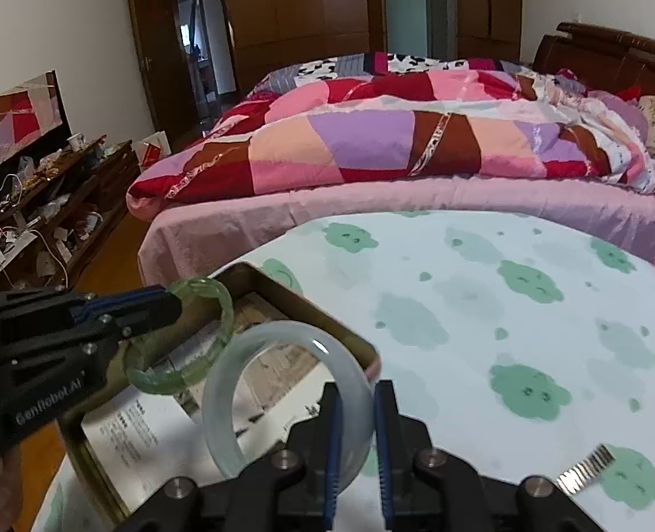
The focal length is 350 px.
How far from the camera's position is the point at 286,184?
79.6cm

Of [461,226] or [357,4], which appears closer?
[461,226]

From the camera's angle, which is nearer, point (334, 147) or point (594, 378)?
point (594, 378)

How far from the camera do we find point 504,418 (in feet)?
0.65

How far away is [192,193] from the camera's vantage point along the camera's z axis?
2.671ft

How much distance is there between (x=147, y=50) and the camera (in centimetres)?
250.6

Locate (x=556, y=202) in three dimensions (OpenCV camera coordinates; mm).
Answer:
(574, -178, 735)

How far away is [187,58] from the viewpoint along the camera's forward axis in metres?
3.31

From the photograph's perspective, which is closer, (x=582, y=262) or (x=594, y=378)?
(x=594, y=378)

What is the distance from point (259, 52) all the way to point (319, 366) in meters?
3.22

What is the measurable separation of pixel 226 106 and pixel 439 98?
3.60 metres

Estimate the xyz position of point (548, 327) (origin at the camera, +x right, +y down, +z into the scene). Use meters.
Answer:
(0.187, 0.048, 0.247)

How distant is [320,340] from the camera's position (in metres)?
0.12

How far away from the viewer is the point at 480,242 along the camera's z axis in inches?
13.42

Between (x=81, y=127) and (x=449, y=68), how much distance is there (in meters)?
2.40

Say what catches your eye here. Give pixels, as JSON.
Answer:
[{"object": "green bracelet", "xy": [224, 332]}, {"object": "box", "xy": [358, 349]}, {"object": "white bangle", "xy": [228, 398]}]

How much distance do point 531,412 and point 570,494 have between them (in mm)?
68

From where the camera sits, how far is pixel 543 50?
1.86 metres
